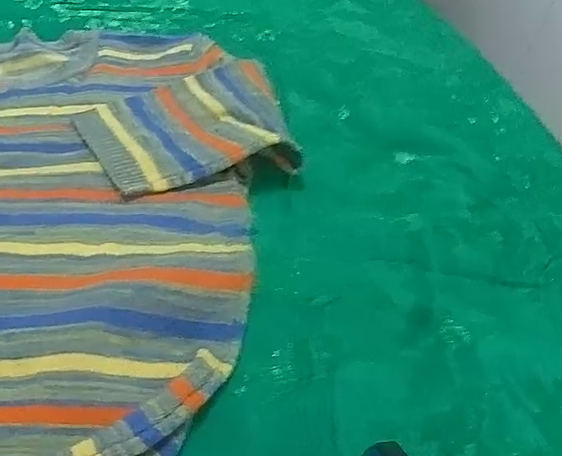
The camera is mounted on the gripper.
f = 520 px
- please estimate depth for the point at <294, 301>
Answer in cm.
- The point at <294, 301> sits about 30.3 centimetres away.
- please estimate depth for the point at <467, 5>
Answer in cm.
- The point at <467, 5> sits about 172.3 centimetres away.
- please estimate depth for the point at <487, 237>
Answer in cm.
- The point at <487, 237> sits about 40.3 centimetres away.
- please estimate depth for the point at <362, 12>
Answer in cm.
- The point at <362, 12> sits about 67.5 centimetres away.
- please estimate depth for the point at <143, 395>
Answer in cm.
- The point at <143, 395> sits about 23.4 centimetres away.
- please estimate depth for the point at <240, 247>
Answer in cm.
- The point at <240, 247> sits about 31.3 centimetres away.
